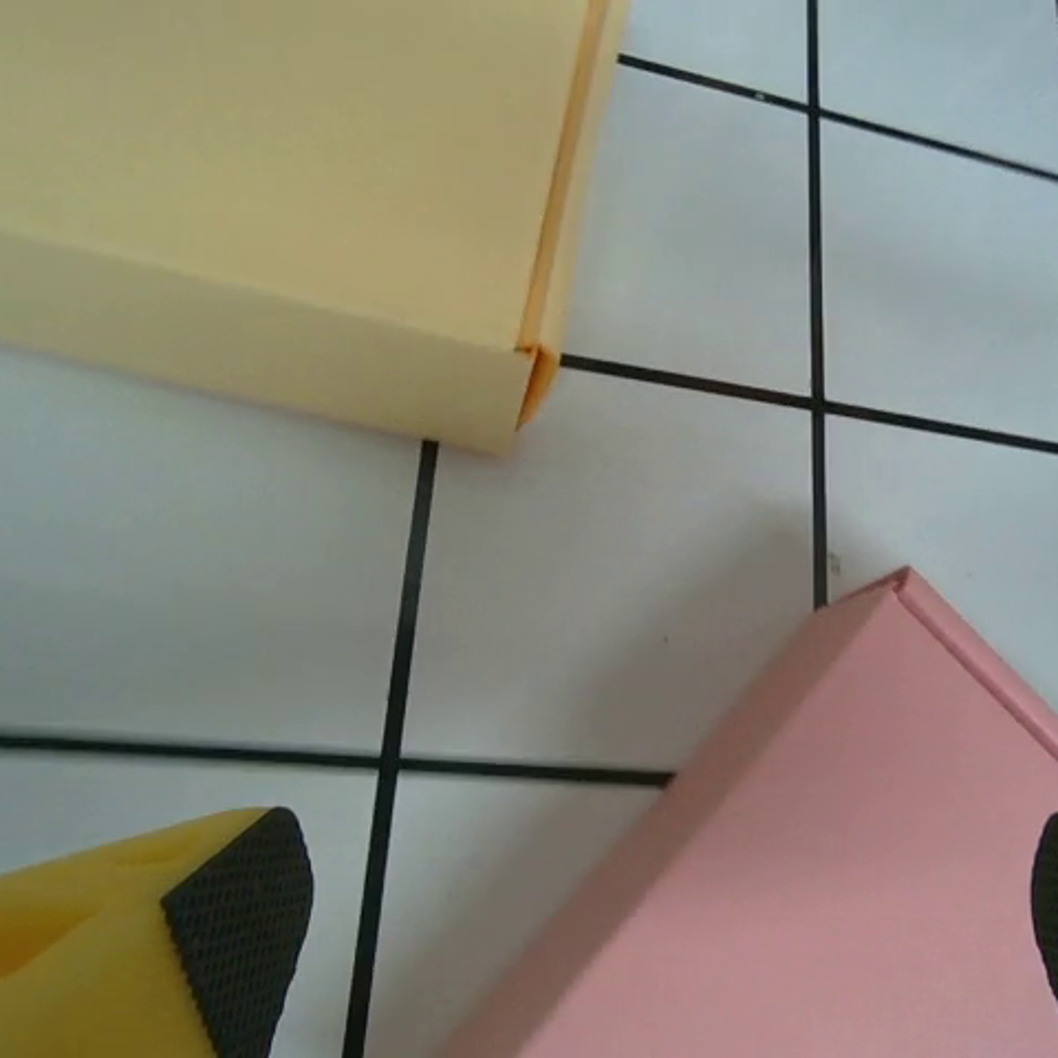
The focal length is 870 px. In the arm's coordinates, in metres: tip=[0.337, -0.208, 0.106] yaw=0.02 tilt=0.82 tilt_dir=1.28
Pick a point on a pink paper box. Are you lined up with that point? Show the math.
Pink paper box: pixel (818, 898)
Going straight down, the gripper lands at: (521, 830)
Error right in the picture ≈ 0.049 m
Error up in the picture ≈ -0.011 m
Picture right, in the arm's axes = (cos(yaw), sin(yaw)) = (cos(0.02), sin(0.02)) = (1.000, 0.020)
Picture up, in the arm's axes = (-sin(yaw), cos(yaw)) = (-0.020, 1.000)
Move = error right × picture right + error up × picture up = 0.049 × (1.000, 0.020) + (-0.011) × (-0.020, 1.000) = (0.049, -0.010) m
Target = tip + move = (0.337, -0.208) + (0.049, -0.010) = (0.386, -0.218) m
Length of the move = √(0.049² + (-0.010)²) = 0.050 m
Lined up (within 0.02 m)? 0.050 ≥ 0.02, so no
